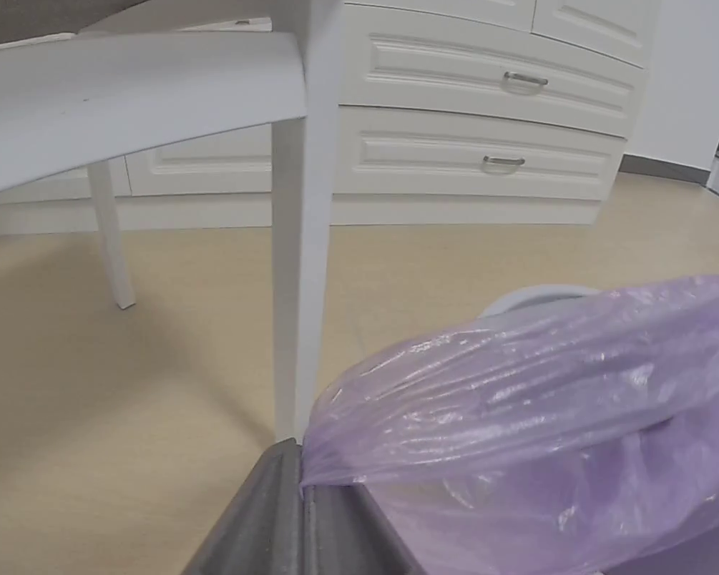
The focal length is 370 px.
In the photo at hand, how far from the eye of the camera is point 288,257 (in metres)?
0.21

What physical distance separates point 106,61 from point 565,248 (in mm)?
978

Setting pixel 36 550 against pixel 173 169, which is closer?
pixel 36 550

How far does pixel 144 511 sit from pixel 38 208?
68.3 cm

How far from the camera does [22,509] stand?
0.25 metres

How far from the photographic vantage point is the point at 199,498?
0.32 meters

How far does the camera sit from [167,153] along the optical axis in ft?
2.02

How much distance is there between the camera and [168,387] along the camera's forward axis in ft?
1.37

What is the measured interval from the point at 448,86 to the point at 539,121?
0.810ft

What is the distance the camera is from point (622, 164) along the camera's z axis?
158.1cm

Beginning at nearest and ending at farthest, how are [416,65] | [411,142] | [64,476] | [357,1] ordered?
[64,476] < [357,1] < [416,65] < [411,142]

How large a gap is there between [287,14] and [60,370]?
511 mm

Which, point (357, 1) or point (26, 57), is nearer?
point (26, 57)

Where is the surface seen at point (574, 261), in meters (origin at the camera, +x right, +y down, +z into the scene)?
(0.503, -0.054, 0.816)

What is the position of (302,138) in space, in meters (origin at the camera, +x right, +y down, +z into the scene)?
(-0.026, -0.071, 0.167)

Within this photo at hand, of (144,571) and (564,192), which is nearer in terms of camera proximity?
(144,571)

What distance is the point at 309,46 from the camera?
0.14 meters

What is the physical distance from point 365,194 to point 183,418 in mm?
570

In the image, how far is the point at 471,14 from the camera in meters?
0.58

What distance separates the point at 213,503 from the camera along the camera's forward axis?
0.32m

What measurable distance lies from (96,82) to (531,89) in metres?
0.84

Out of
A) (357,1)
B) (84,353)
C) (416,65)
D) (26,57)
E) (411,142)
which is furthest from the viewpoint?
(411,142)

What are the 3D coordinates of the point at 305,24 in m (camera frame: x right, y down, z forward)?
(-0.020, -0.113, 0.136)
